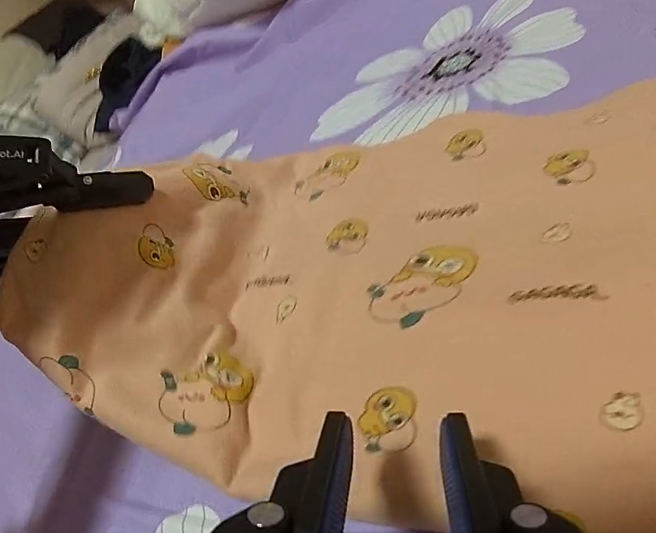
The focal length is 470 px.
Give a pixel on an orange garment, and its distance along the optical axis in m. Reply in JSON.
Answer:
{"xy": [473, 301], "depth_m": 0.171}

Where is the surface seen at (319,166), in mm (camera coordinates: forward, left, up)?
(322, 7, 70)

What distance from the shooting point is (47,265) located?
198mm

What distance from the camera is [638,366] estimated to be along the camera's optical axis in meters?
0.120

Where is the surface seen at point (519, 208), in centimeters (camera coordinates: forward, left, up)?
(19.7, -8.6, 2.8)

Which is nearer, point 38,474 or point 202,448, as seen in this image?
point 202,448

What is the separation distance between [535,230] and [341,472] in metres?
0.136

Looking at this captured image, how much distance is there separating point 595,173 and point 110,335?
236 mm

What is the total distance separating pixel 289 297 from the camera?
23.2cm

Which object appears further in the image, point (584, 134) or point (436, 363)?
point (584, 134)

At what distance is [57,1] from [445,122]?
5.648 feet

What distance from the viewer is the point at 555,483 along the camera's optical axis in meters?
0.115

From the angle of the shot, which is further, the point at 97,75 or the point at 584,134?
the point at 97,75

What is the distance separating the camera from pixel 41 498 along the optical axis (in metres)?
0.241

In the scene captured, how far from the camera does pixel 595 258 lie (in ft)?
0.507

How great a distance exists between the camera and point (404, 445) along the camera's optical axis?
14.5 cm

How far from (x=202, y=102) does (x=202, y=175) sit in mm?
383

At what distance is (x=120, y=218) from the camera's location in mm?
229
